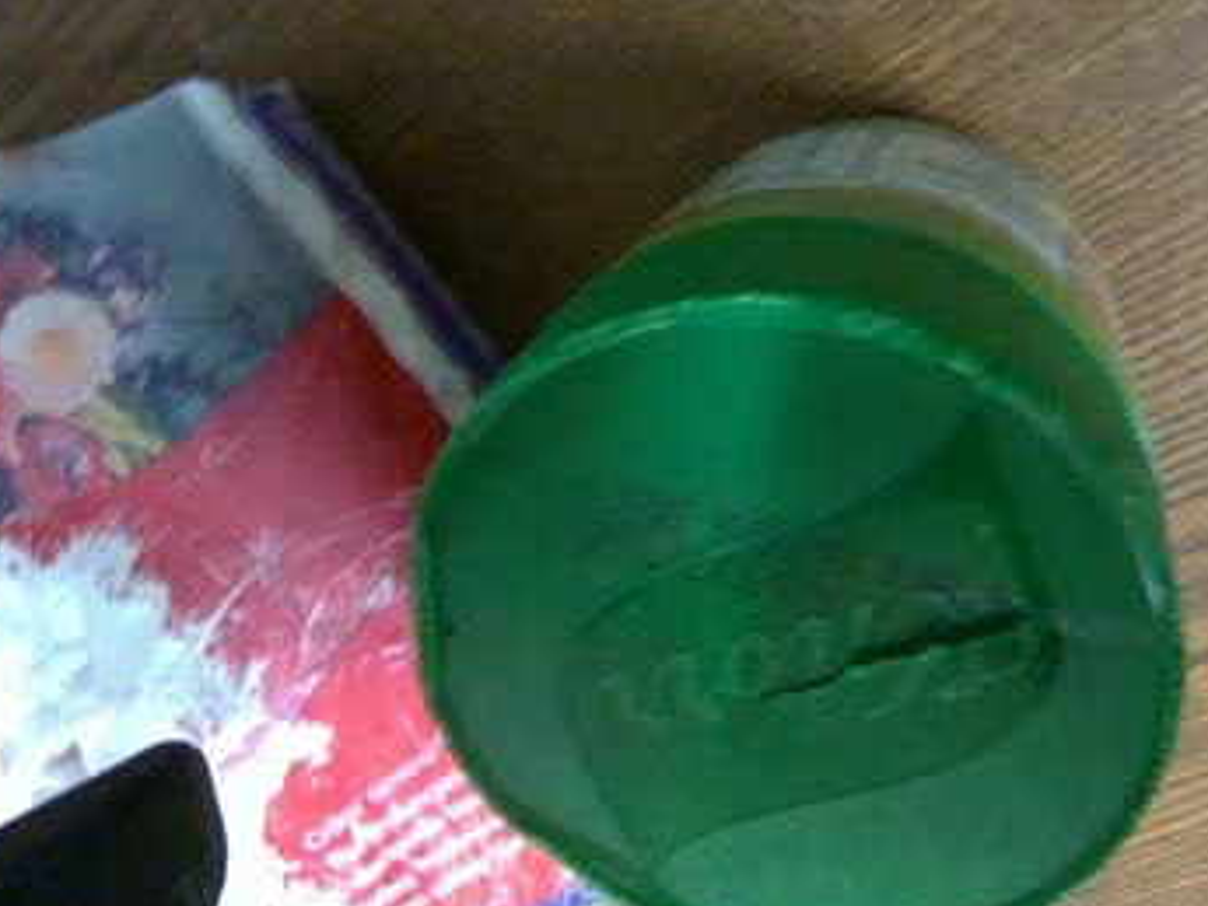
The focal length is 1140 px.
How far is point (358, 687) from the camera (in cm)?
13.6
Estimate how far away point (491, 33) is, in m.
0.163
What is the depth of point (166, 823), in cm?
8.8
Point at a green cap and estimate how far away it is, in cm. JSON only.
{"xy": [807, 659], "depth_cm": 9.2}
